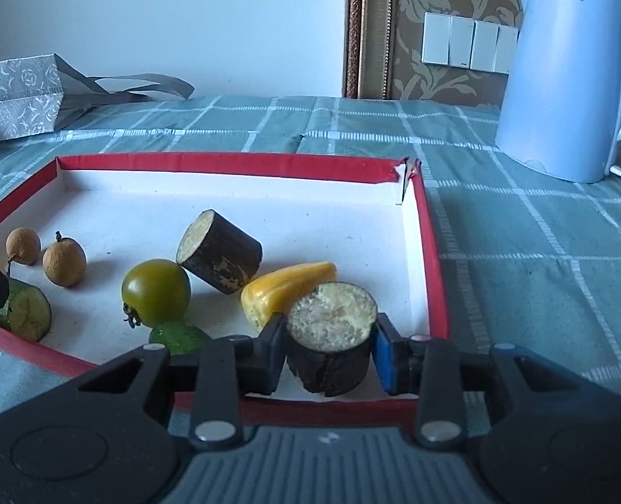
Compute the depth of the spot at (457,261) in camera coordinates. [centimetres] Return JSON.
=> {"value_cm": 23.5}
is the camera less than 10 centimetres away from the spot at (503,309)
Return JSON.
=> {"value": false}
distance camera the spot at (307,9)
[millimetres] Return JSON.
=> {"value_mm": 554}
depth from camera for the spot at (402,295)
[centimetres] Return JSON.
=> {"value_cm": 20.5}
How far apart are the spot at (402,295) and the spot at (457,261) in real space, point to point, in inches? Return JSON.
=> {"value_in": 2.2}
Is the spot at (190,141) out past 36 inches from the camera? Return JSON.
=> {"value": false}
